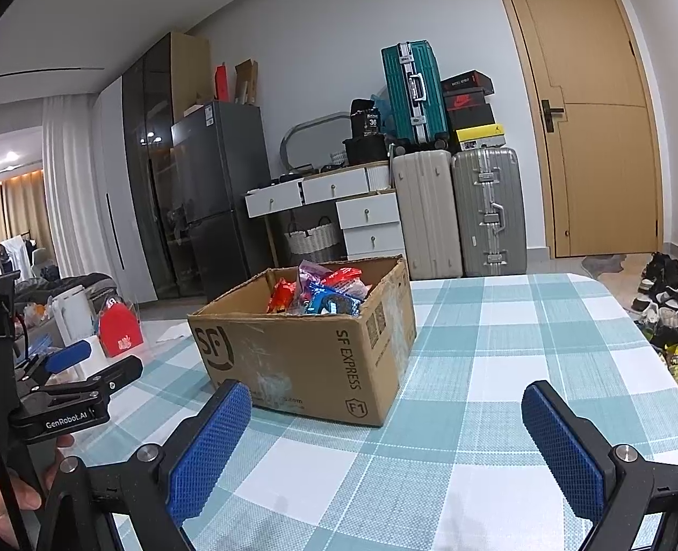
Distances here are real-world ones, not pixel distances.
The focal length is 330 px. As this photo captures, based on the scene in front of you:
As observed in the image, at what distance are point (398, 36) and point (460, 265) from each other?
1.91 m

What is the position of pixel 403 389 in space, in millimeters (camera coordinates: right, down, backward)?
(65, 117, -321)

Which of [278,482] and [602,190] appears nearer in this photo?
[278,482]

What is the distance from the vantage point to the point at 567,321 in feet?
1.18

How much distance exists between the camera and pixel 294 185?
2279 millimetres

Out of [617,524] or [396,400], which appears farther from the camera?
[396,400]

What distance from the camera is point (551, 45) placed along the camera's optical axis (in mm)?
1735

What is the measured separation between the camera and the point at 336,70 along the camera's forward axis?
93.89 inches

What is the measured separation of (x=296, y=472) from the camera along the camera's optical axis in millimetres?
236

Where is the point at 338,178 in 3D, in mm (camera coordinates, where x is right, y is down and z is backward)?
(-16, -650, -2147)

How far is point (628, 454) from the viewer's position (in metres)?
0.05

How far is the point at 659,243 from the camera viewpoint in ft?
5.93

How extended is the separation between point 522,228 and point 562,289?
148.9 centimetres

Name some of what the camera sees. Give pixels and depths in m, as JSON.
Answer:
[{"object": "box", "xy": [312, 344], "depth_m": 0.280}]

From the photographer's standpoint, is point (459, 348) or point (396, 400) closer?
point (396, 400)

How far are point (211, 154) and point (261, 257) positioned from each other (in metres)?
0.97

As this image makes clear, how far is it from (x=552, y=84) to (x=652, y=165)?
111.1 cm

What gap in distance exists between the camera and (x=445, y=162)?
1.80 meters
